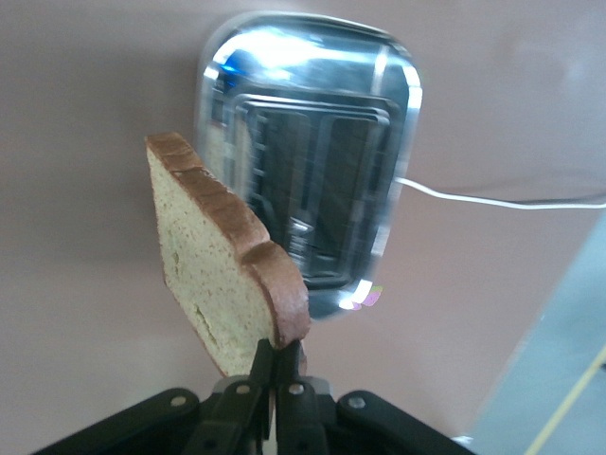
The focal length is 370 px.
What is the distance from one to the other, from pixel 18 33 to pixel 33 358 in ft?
1.352

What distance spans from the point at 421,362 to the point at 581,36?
593 millimetres

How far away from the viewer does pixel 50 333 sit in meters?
0.488

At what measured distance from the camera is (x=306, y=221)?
0.292 m

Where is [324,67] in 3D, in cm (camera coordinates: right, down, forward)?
(1.2, -10.4, 23.6)

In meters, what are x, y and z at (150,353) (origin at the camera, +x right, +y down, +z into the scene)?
(-0.234, 0.186, 0.548)

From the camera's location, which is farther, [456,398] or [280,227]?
[456,398]

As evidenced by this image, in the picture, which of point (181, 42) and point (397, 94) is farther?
point (181, 42)

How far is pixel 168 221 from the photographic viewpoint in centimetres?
20.5

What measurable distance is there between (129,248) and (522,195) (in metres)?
0.585

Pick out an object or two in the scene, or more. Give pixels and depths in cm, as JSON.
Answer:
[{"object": "bread", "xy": [221, 267], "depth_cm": 16.9}, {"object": "toaster", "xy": [312, 160], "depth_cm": 26.8}]

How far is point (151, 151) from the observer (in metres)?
0.197

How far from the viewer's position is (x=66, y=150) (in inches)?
15.18

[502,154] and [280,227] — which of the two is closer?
[280,227]

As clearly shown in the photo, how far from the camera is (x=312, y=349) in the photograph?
0.634 metres

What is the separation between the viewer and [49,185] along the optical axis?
398mm

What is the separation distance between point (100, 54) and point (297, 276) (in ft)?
1.107

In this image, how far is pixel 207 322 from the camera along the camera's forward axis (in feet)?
0.688
